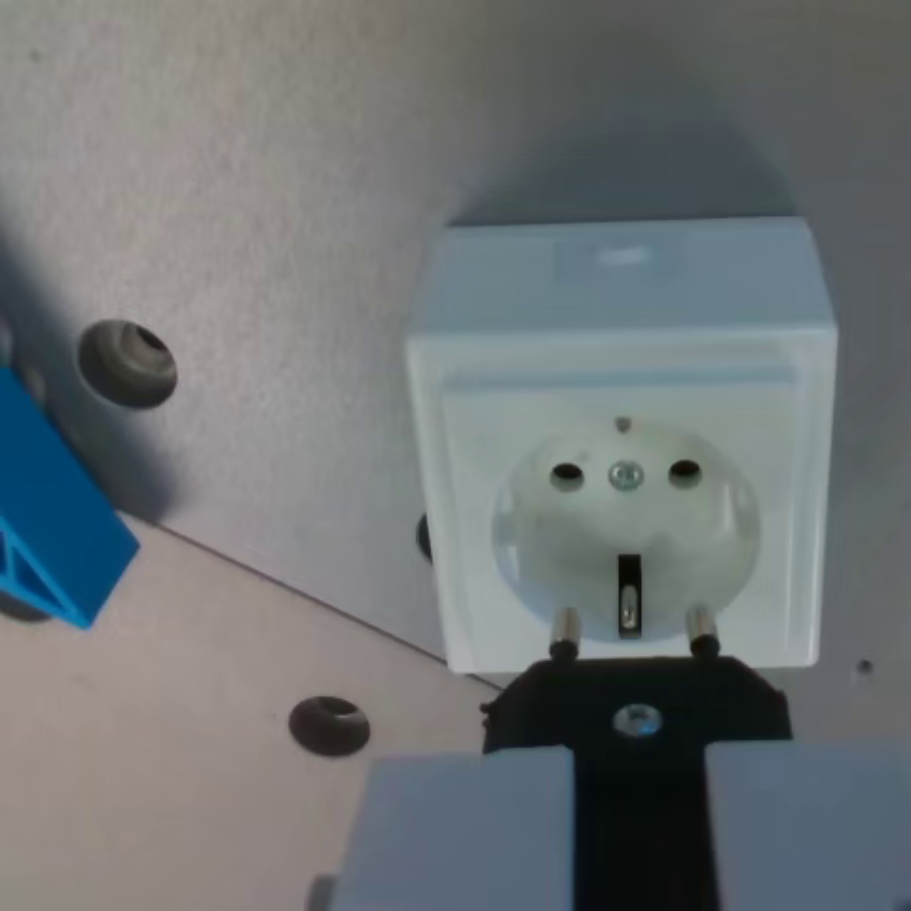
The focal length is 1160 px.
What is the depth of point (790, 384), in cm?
15.8
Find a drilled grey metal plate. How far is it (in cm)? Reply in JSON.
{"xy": [234, 175], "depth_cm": 19.6}
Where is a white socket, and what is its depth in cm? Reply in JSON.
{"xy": [621, 380], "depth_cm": 15.8}
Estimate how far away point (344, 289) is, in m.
0.205
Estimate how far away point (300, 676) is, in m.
0.251
